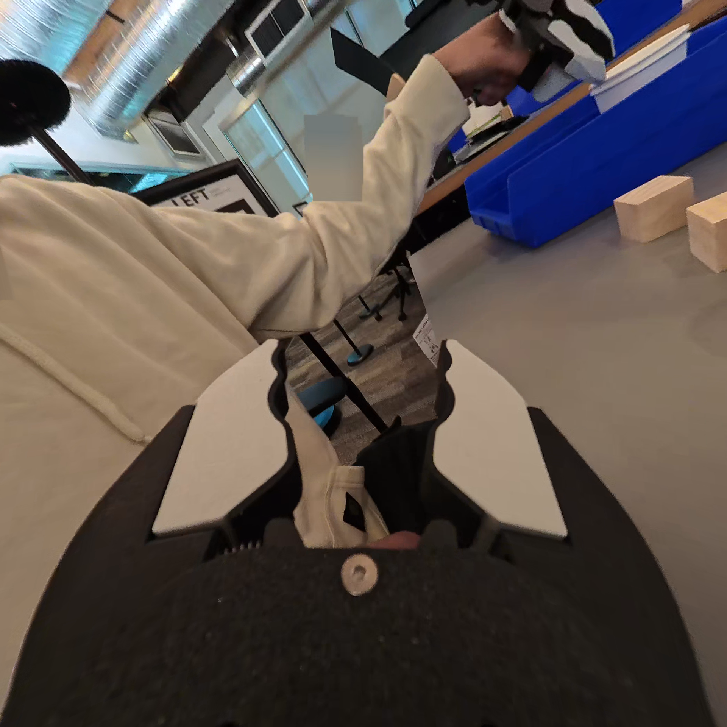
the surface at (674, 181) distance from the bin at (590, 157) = 110 millimeters
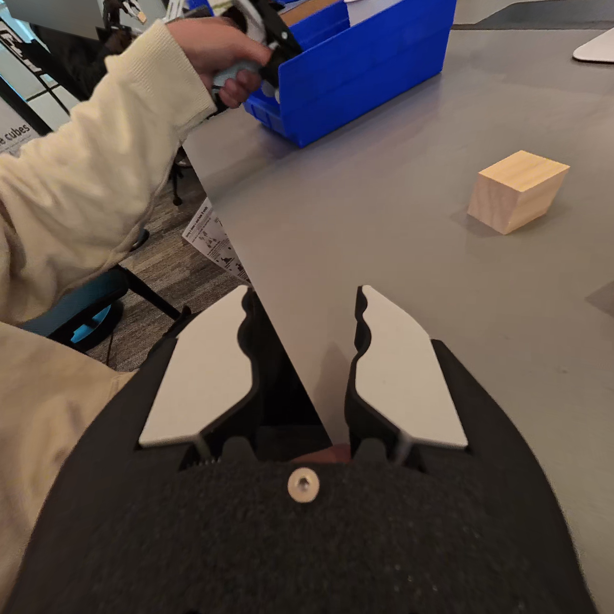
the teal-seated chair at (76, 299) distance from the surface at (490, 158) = 569 millimeters
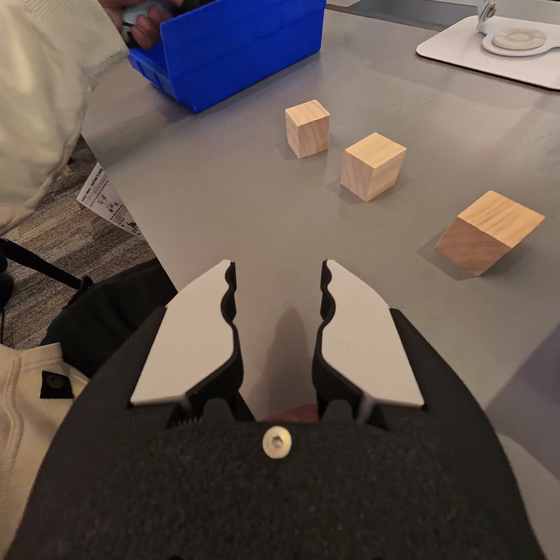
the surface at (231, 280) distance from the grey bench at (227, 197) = 178 millimeters
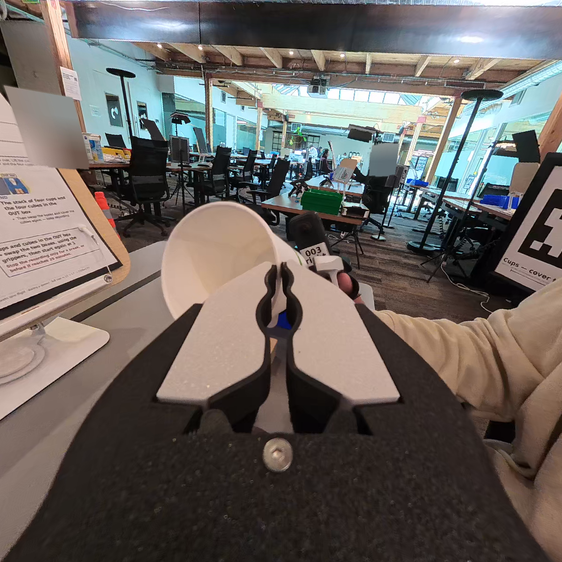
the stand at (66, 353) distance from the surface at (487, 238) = 3982 millimeters
